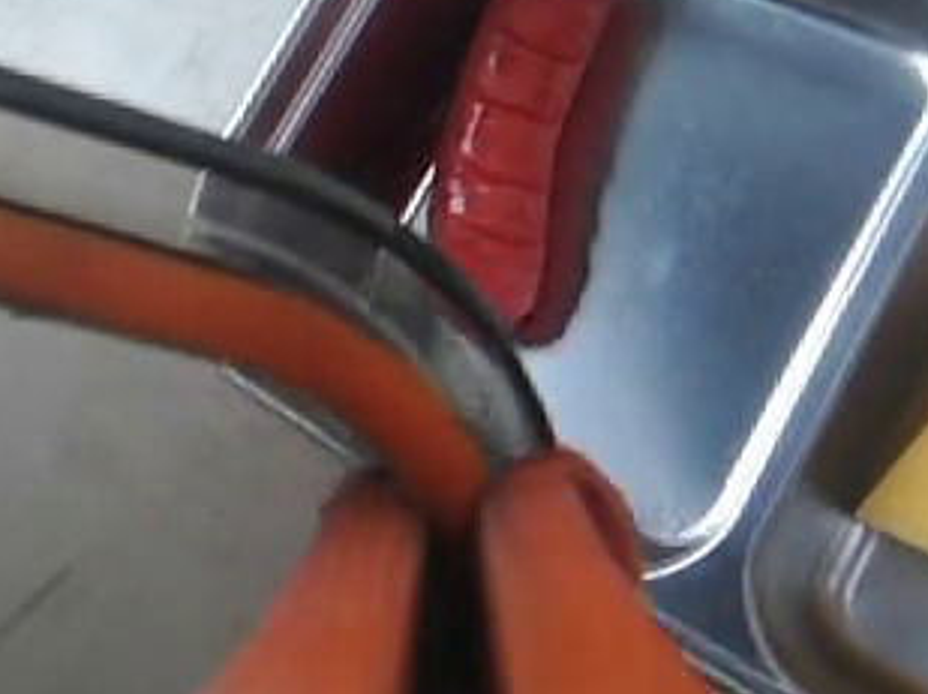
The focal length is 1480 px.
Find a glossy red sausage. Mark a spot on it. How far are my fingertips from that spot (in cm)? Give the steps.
Where the fingertips would meet: at (453, 576), depth ≈ 12.0 cm
Glossy red sausage: at (503, 160), depth ≈ 32.9 cm
Ahead = object depth − fingertip depth = 32.9 − 12.0 = 20.9 cm
Right of the fingertips ≈ 1.0 cm
Down from the fingertips ≈ -3.7 cm
Distance = √(ahead² + right² + down²) = √(20.9² + 1.0² + (-3.7)²) = 21.2 cm
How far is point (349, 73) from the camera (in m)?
0.32
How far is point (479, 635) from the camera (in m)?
0.09
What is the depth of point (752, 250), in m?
0.33
